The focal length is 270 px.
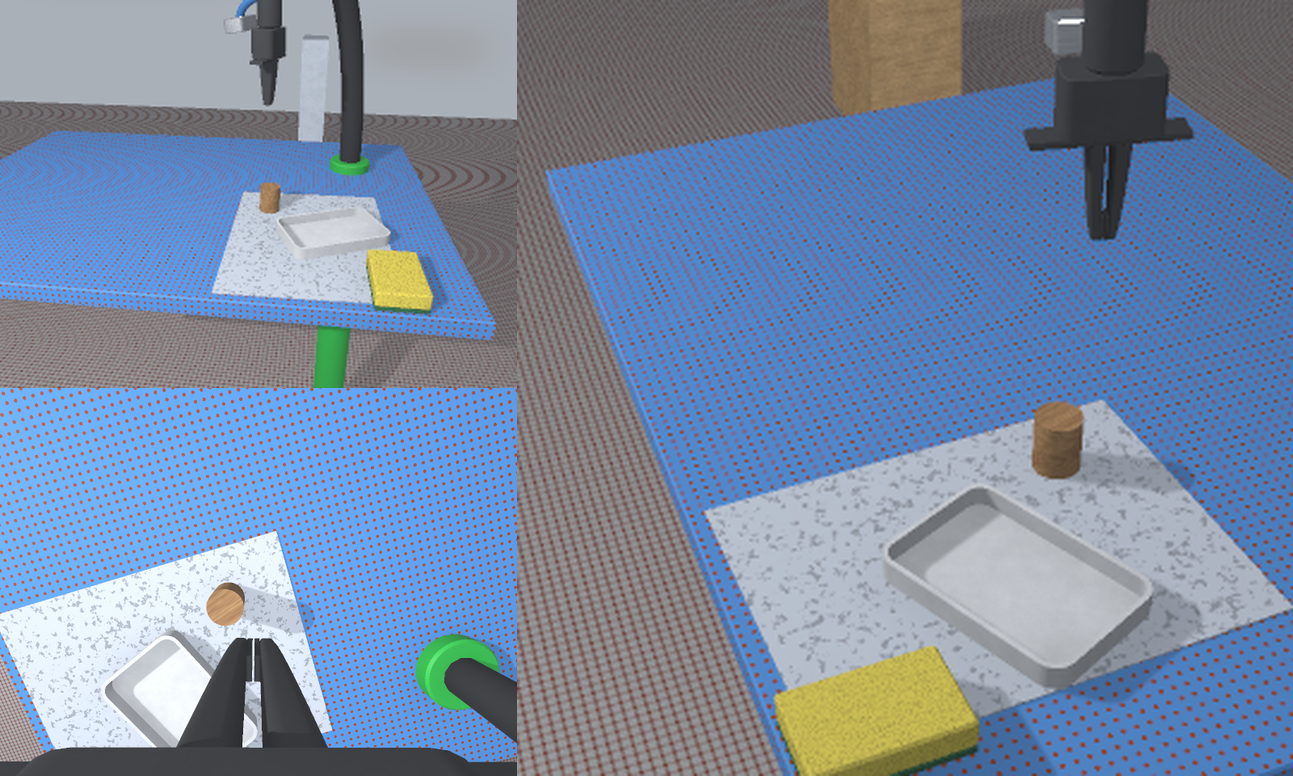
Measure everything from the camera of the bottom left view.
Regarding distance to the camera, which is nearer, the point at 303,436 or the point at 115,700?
the point at 303,436

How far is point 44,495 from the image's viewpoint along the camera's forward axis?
11.57 inches

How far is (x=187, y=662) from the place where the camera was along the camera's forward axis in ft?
1.058

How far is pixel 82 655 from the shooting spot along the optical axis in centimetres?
32.0

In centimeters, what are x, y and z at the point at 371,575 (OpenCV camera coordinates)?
(13.5, -0.7, 31.8)

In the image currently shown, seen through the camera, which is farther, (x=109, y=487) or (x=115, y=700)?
(x=115, y=700)

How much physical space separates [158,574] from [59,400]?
0.206 m

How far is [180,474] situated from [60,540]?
155 millimetres

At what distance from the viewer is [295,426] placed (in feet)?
0.955

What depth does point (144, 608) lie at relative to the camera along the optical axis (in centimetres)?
31.4

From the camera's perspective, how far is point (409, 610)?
0.326 meters

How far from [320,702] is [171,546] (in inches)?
10.40

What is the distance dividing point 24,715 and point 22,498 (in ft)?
4.999

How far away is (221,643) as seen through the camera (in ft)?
1.061

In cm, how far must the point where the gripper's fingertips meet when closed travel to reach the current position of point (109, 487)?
27.1

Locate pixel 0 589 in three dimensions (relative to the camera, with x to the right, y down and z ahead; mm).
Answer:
(-296, 9, 308)

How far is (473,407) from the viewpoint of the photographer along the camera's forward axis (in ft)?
0.964

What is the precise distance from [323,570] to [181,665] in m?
0.203

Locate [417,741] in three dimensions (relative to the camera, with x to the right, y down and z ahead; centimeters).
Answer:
(20.9, 21.0, 35.2)

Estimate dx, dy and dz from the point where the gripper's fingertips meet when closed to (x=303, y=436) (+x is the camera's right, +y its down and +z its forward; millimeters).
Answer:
(51, -190, 168)

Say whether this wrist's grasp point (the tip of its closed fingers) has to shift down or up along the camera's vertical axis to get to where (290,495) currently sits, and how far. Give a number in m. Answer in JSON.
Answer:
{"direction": "up", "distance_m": 0.129}

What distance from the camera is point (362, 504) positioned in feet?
1.002

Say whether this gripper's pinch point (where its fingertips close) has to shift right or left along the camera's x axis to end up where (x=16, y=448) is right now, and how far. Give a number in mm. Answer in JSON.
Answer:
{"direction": "left", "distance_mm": 257}

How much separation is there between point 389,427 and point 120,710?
0.441 meters
